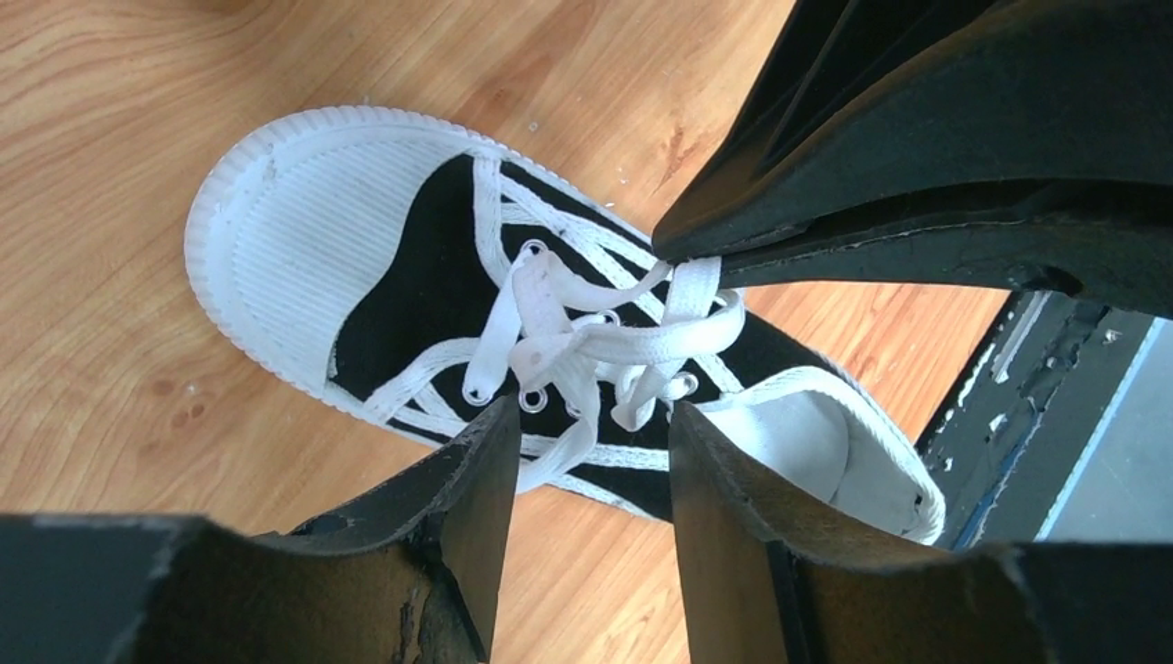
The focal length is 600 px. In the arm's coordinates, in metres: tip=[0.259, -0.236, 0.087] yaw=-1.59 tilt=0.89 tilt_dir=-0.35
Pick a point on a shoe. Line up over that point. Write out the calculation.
Shoe: at (389, 242)
Going straight down, the gripper lands at: (580, 403)
Offset right in the image ≈ -0.046 m
Offset up in the image ≈ 0.041 m
Image right, in the arm's axes = (cos(yaw), sin(yaw)) = (cos(-1.59), sin(-1.59)) = (-0.019, -1.000)
Image up, in the arm's axes = (-sin(yaw), cos(yaw)) = (1.000, -0.019)
Move = offset right × image right + offset up × image up = -0.046 × (-0.019, -1.000) + 0.041 × (1.000, -0.019) = (0.042, 0.045) m
Target = tip + move = (0.259, -0.236) + (0.042, 0.045) = (0.301, -0.191) m
Length of the move = √(0.042² + 0.045²) = 0.062 m
Lined up before moving (within 0.02 m)? 0.062 ≥ 0.02, so no
